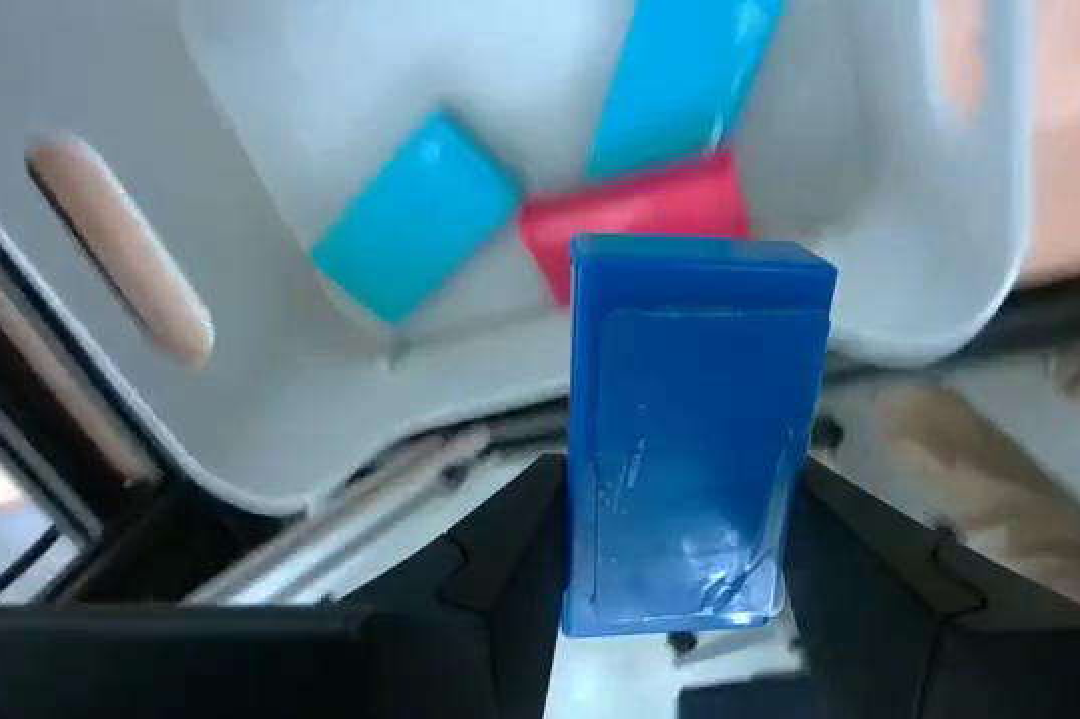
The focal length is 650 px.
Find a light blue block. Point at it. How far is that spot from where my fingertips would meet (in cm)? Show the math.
Where the fingertips would meet: at (668, 482), depth ≈ 11.0 cm
Light blue block: at (697, 41), depth ≈ 17.3 cm
Forward = object depth - fingertip depth = 17.3 - 11.0 = 6.3 cm
Right of the fingertips ≈ 1.4 cm
Down from the fingertips ≈ -10.7 cm
Total distance = sqrt(forward^2 + right^2 + down^2) = sqrt(6.3^2 + 1.4^2 + (-10.7)^2) = 12.5 cm
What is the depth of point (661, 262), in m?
0.08
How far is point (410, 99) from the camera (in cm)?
19.4
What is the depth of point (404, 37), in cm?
18.5
